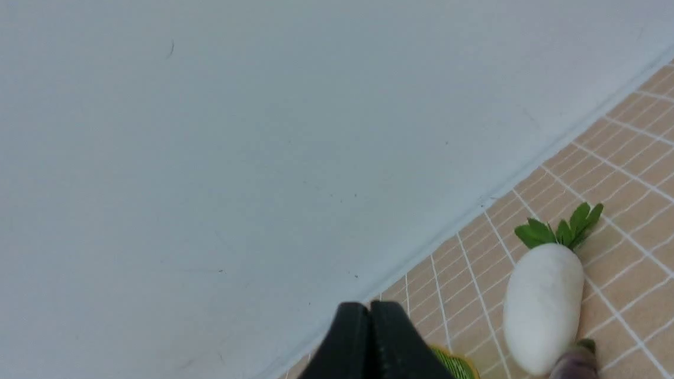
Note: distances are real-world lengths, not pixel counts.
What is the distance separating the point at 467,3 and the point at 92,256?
2.069 ft

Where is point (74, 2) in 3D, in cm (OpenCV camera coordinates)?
(-31.8, -22.7, 67.0)

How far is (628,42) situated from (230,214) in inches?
23.21

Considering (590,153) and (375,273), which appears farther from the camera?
(375,273)

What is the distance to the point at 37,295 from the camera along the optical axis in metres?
0.820

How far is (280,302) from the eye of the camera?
32.64 inches

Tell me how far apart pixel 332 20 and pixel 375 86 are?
0.328ft

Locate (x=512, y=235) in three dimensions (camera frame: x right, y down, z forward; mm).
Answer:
(210, 56, 636)

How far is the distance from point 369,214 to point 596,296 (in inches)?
15.30

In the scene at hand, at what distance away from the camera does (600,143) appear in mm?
656

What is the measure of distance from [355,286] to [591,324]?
0.446 meters

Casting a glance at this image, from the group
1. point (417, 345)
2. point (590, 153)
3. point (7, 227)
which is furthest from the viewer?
point (7, 227)

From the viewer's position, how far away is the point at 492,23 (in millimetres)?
694

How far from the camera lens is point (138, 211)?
0.773 m

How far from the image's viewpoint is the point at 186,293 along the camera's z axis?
0.822 meters

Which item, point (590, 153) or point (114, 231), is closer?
point (590, 153)

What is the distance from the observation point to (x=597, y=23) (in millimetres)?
699

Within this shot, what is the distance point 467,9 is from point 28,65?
55.9 cm

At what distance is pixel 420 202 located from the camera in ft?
2.554

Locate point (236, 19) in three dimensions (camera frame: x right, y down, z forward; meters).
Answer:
(-0.126, -0.212, 0.683)

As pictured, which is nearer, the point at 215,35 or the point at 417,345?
the point at 417,345

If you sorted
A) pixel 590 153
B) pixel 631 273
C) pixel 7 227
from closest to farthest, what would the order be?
pixel 631 273 < pixel 590 153 < pixel 7 227

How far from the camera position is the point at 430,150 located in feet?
2.467
